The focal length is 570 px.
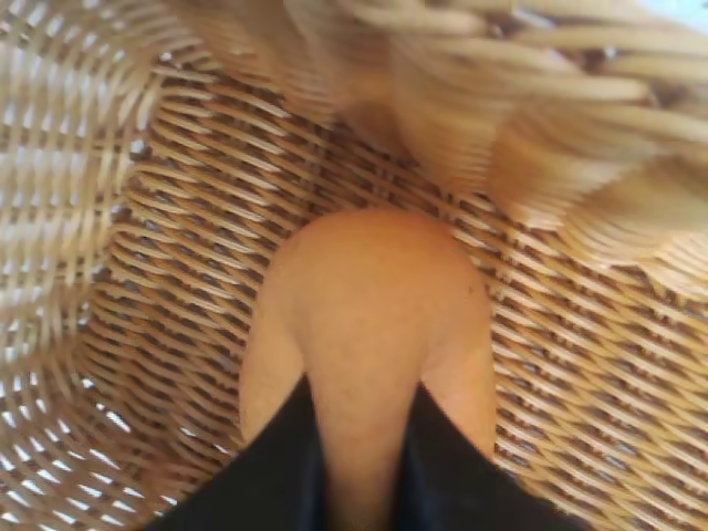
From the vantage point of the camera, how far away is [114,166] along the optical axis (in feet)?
0.561

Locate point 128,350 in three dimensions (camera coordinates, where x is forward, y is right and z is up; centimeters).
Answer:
(18.9, -7.7, -3.0)

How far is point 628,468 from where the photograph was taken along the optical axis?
16.5 centimetres

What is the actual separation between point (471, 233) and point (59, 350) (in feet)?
0.460

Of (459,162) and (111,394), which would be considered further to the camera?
(111,394)

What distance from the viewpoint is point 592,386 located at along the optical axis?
0.163m

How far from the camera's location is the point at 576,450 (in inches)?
6.56

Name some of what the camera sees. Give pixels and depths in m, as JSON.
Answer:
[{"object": "basket weave", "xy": [145, 221], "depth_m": 0.179}]

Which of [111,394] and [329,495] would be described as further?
[111,394]

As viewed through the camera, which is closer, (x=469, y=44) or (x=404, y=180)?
(x=469, y=44)

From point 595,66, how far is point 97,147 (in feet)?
0.462

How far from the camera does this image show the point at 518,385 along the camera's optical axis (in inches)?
6.57

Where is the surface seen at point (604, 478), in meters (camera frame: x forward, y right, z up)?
(0.167, 0.073, -0.064)

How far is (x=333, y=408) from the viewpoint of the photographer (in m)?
0.086

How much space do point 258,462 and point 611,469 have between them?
0.128 metres

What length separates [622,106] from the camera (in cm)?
8.0

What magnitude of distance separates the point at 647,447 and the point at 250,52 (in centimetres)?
15.4

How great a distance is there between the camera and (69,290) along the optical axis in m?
0.181
